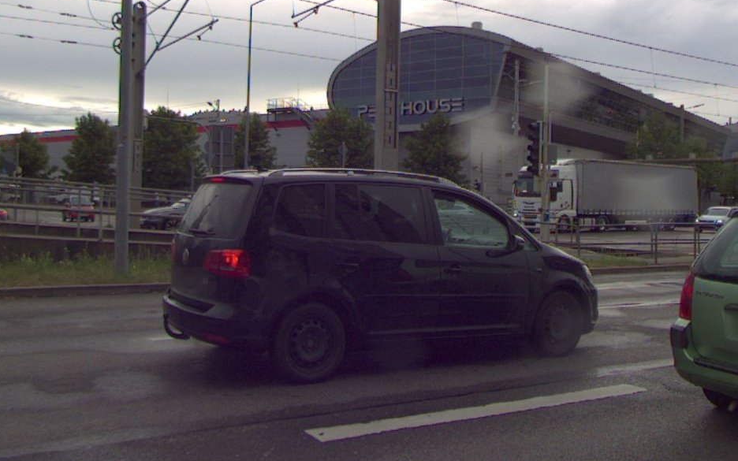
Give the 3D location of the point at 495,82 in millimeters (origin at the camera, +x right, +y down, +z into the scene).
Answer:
(11571, -13197, 71607)

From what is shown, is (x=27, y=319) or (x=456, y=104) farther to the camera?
(x=456, y=104)

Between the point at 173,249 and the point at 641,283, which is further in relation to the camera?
the point at 641,283

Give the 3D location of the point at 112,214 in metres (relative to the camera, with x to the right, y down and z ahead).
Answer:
(-3.89, -0.23, 11.59)

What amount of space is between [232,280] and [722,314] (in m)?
3.35

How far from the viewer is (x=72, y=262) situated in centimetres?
1198

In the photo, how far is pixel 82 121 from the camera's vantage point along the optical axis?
7643 cm

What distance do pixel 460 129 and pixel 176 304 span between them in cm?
7260

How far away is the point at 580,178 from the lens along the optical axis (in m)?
44.1

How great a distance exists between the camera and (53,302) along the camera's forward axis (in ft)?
30.3

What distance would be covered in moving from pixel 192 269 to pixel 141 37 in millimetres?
21472

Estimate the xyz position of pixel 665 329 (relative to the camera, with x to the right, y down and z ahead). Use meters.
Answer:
(1.94, 0.61, 5.21)

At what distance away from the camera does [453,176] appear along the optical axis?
218 feet

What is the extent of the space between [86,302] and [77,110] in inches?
2856

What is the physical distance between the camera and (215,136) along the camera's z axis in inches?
1966

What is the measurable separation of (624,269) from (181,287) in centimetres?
1232

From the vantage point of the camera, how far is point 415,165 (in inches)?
2630

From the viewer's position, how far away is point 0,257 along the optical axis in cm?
1205

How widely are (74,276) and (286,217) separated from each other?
591 centimetres

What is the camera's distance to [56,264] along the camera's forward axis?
1179cm

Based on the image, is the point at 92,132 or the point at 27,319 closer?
the point at 27,319

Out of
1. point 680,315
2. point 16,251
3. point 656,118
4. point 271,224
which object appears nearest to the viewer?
point 680,315

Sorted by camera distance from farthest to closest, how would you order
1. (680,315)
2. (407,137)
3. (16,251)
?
1. (407,137)
2. (16,251)
3. (680,315)
